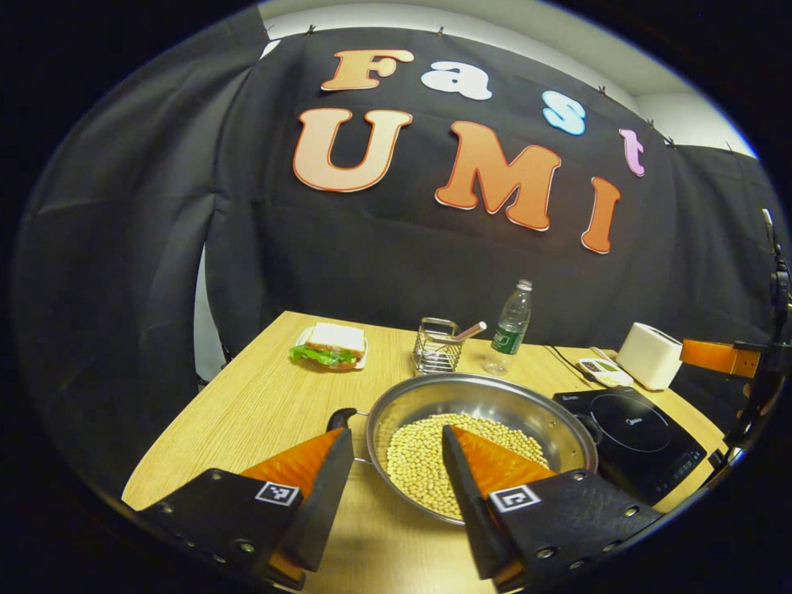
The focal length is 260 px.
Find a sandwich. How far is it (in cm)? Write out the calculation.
Position in the image: (336, 347)
Edges: (306, 341), (365, 352)
Size in pixels = sqrt((365 - 306)**2 + (352 - 341)**2) = 60 px
True size ~ 10.3 cm
Depth = focal length * true size / size in pixels = 260 * 10.3 / 60 = 44.6 cm
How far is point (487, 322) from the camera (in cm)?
77.0
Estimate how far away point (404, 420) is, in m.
0.31
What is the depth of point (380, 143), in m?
0.60
